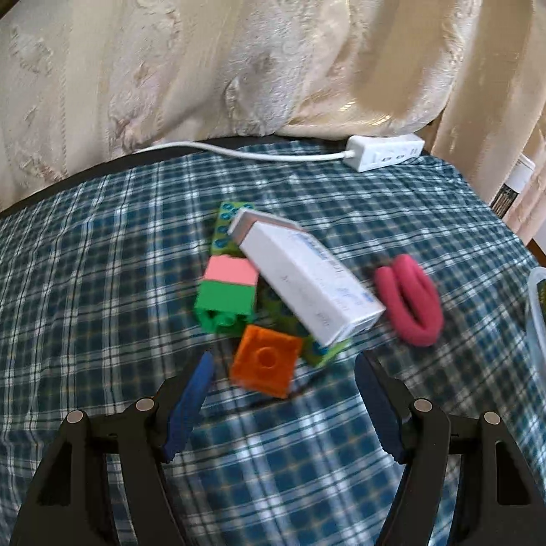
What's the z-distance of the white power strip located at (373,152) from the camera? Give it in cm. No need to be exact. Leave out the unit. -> 30
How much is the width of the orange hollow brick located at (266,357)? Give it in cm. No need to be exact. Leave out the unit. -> 3
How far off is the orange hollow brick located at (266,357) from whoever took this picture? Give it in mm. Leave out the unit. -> 135
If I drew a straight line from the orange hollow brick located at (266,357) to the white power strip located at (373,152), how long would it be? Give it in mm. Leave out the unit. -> 302
